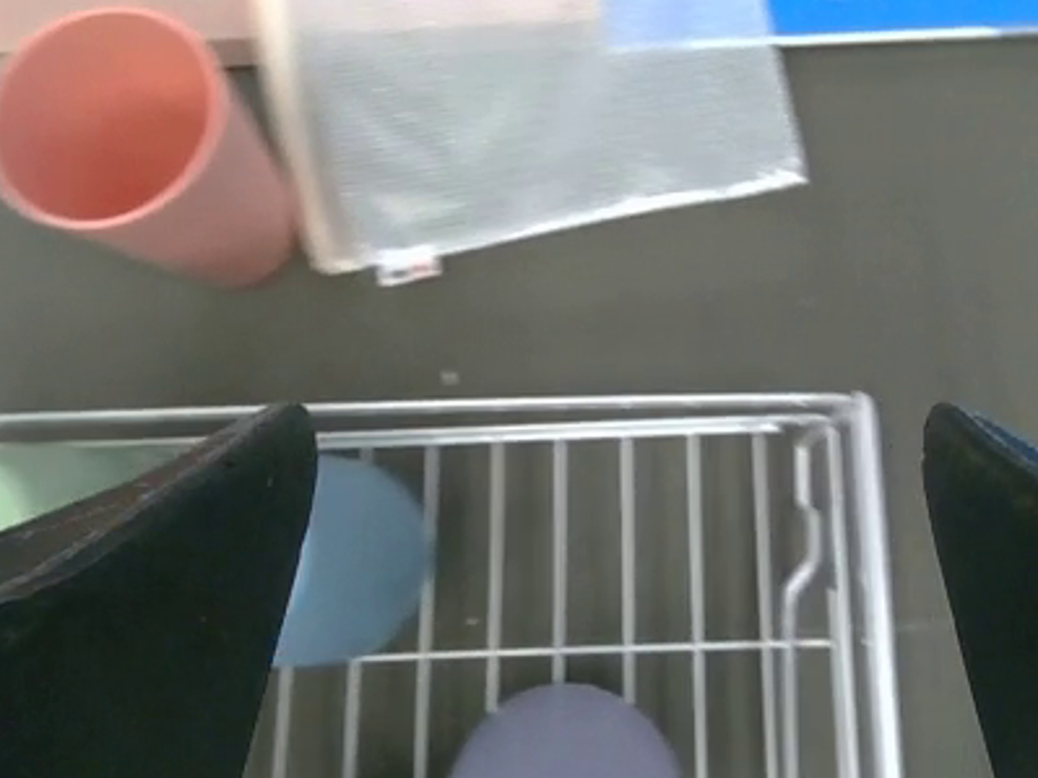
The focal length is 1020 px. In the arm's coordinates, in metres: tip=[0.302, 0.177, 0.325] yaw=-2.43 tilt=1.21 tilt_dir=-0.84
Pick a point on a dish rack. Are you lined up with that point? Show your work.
Dish rack: at (669, 552)
Where the gripper would land if lowered straight down: (647, 571)
Gap right in the picture ≈ 0.009 m
Gap up in the picture ≈ 0.008 m
Picture right, in the arm's axes = (cos(yaw), sin(yaw)) = (cos(-2.43), sin(-2.43)) = (-0.757, -0.653)
Picture up, in the arm's axes = (-sin(yaw), cos(yaw)) = (0.653, -0.757)
Move = gap right × picture right + gap up × picture up = 0.009 × (-0.757, -0.653) + 0.008 × (0.653, -0.757) = (-0.002, -0.012) m
Goal = tip + move = (0.302, 0.177) + (-0.002, -0.012) = (0.300, 0.165) m
Length of the move = √((-0.002)² + (-0.012)²) = 0.012 m
Lined up (within 0.02 m)? 0.012 < 0.02, so yes
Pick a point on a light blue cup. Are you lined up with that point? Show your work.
Light blue cup: at (362, 568)
Where the gripper would land if lowered straight down: (647, 571)
Gap right in the picture ≈ -0.092 m
Gap up in the picture ≈ -0.008 m
Picture right, in the arm's axes = (cos(yaw), sin(yaw)) = (cos(-2.43), sin(-2.43)) = (-0.757, -0.653)
Picture up, in the arm's axes = (-sin(yaw), cos(yaw)) = (0.653, -0.757)
Move = gap right × picture right + gap up × picture up = -0.092 × (-0.757, -0.653) + (-0.008) × (0.653, -0.757) = (0.064, 0.066) m
Goal = tip + move = (0.302, 0.177) + (0.064, 0.066) = (0.366, 0.243) m
Length of the move = √(0.064² + 0.066²) = 0.092 m
Lined up (within 0.02 m)? 0.092 ≥ 0.02, so no
